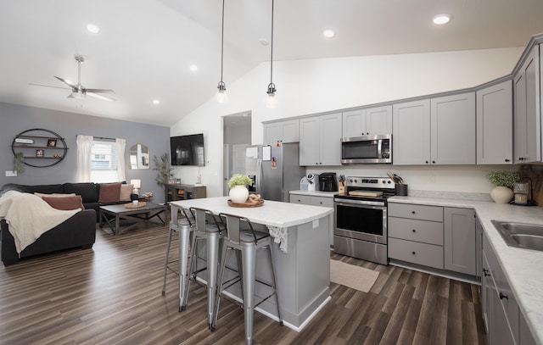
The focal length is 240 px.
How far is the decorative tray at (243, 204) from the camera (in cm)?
245.0
